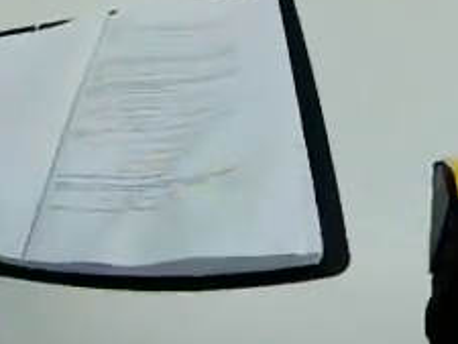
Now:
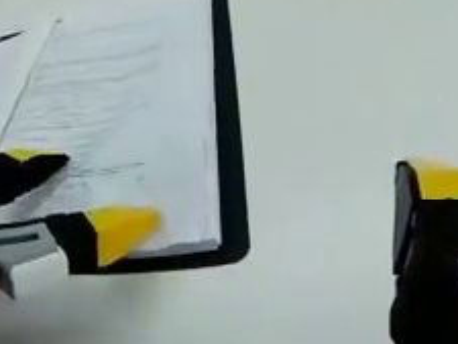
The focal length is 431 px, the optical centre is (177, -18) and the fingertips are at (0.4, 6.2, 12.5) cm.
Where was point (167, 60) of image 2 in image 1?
[244, 65]
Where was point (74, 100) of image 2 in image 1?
[144, 102]
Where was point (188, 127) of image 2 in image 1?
[276, 138]
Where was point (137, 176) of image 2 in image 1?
[226, 186]
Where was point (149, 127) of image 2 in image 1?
[233, 135]
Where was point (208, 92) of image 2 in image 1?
[292, 102]
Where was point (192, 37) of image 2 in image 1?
[266, 43]
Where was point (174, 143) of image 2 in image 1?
[263, 154]
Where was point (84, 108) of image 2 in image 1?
[157, 111]
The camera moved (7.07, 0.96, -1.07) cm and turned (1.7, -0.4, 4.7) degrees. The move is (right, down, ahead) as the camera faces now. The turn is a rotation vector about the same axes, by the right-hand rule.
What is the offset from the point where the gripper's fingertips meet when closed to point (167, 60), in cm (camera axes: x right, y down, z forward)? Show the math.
In image 1: (244, 65)
Lens distortion: small
Without the rotation = (244, 65) rotated by (-1.7, 0.4, -4.7) degrees = (255, 72)
Disparity in x = 255 - 167 = 88 px
Pixels from centre = 255 - 177 = 78 px
Depth = (focal length × move right - pixels from centre × move ahead) / disparity = (431 × 7.07 - 78 × (-1.07)) / 88 = (3047.17 - (-83.46)) / 88 = 3130.63 / 88 = 35.6 cm
Right of the camera = (x - centre x) × depth / focal length = (167 - 177) × 35.6 / 431 = -0.8 cm
Down from the camera = (y - centre y) × depth / focal length = (60 - (-18)) × 35.6 / 431 = 6.4 cm
From the fingertips = (right, down, depth) - fingertips = (-0.8, 6.4, 35.6) - (0.4, 6.2, 12.5) = (-1.2, 0.2, 23.1) cm
Between the fingers? no
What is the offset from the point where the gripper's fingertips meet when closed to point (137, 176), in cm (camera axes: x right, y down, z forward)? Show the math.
In image 1: (226, 186)
Lens distortion: too large to triangulate
Depth ≈ 25.2 cm
Right of the camera ≈ -2.5 cm
Down from the camera ≈ 12.2 cm
From the fingertips = (right, down, depth) - fingertips = (-2.5, 12.2, 25.2) - (0.4, 6.2, 12.5) = (-2.9, 6.0, 12.7) cm
Between the fingers? no
